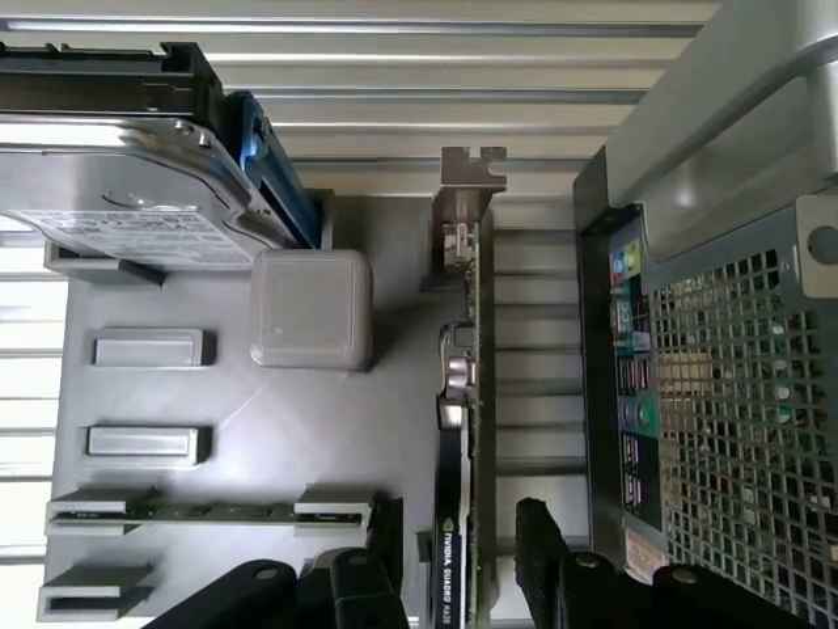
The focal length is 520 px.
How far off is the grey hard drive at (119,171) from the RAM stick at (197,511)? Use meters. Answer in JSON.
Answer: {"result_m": 0.168}
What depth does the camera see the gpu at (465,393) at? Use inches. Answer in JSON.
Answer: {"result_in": 7.3}
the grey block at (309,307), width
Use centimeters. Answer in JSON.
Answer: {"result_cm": 2.9}
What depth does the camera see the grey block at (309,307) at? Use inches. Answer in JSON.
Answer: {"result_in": 4.8}
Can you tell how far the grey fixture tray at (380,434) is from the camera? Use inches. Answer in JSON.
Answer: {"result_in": 10.1}
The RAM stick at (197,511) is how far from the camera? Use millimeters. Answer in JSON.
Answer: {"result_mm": 240}
